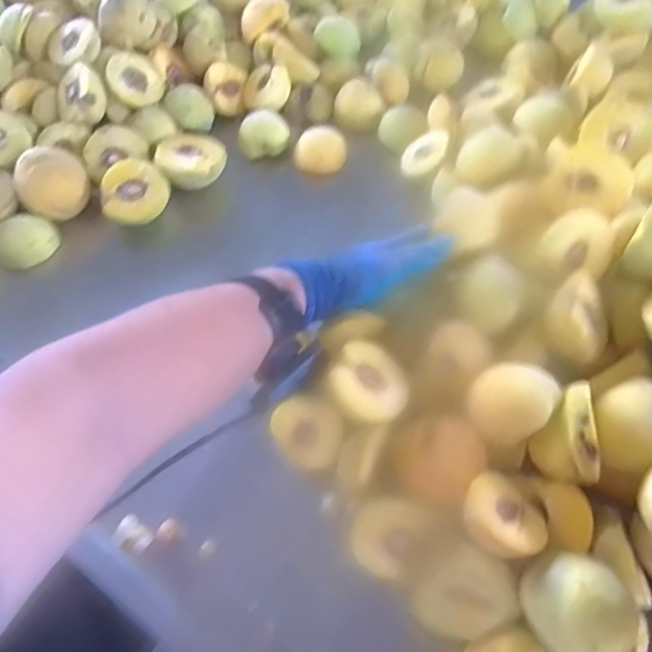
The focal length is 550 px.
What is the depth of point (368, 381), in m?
0.428
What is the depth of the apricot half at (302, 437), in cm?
45.0
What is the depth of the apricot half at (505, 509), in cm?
38.6
